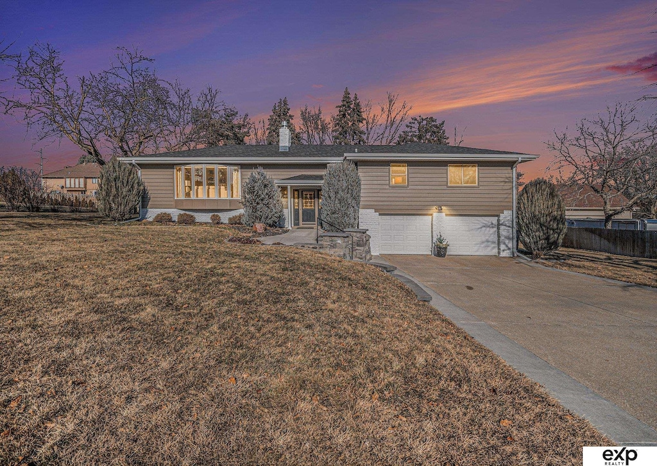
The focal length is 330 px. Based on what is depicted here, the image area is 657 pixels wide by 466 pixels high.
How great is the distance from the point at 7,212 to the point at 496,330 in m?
23.7

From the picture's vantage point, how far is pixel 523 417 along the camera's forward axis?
10.2ft

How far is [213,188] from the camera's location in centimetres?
1736

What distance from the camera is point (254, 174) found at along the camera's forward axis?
1395 centimetres

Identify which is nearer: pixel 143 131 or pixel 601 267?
pixel 601 267

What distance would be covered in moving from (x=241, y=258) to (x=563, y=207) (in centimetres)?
1405

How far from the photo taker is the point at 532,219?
14.7 m

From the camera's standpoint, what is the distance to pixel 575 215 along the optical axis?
32.7 meters

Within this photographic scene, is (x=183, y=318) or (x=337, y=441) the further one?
(x=183, y=318)

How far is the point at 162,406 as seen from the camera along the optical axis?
301cm

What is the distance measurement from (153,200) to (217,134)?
22580mm

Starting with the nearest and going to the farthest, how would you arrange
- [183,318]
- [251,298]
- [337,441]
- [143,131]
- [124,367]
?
[337,441] → [124,367] → [183,318] → [251,298] → [143,131]

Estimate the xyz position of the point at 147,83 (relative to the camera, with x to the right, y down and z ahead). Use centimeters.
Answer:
(-1607, -1333, 2900)

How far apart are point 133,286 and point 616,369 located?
756 centimetres

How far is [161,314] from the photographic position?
15.9ft

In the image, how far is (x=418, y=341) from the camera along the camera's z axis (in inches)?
188

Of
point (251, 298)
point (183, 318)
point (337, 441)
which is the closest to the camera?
point (337, 441)

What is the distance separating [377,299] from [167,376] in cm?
416

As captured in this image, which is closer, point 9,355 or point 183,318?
point 9,355

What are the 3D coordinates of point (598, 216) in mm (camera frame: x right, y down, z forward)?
(26571, -1608, 32031)

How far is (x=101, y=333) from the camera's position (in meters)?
4.20

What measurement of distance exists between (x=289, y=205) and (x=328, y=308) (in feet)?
40.4

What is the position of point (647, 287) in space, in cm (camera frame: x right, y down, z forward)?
(940, 160, 960)
